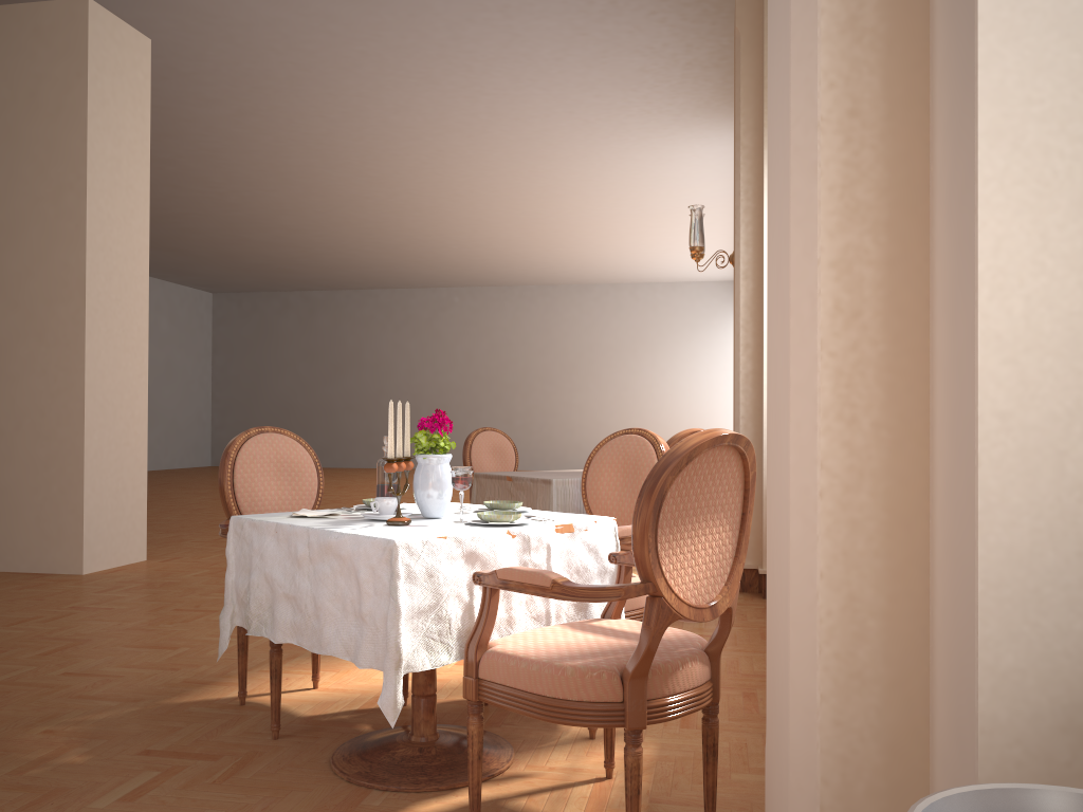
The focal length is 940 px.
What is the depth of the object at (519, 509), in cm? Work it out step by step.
Edges: (473, 510), (532, 510)
Real size ≈ 17.7 cm
Size in the image = 532 − 473 = 59 px
Distance = focal length × real size ÷ size in the image = 940 × 17.7 ÷ 59 = 282.0 cm
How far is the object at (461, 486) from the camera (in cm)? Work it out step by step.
Edges: (462, 465), (462, 518)
Real size ≈ 15.2 cm
Size in the image = 518 − 465 = 53 px
Distance = focal length × real size ÷ size in the image = 940 × 15.2 ÷ 53 = 269.6 cm
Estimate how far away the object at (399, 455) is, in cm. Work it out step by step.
Edges: (399, 401), (398, 525)
Real size ≈ 32.1 cm
Size in the image = √((399 − 398)² + (525 − 401)²) = 124 px
Distance = focal length × real size ÷ size in the image = 940 × 32.1 ÷ 124 = 243.3 cm
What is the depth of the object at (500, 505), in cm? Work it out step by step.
Edges: (483, 503), (522, 505)
Real size ≈ 11.8 cm
Size in the image = √((522 − 483)² + (505 − 503)²) = 39 px
Distance = focal length × real size ÷ size in the image = 940 × 11.8 ÷ 39 = 284.4 cm
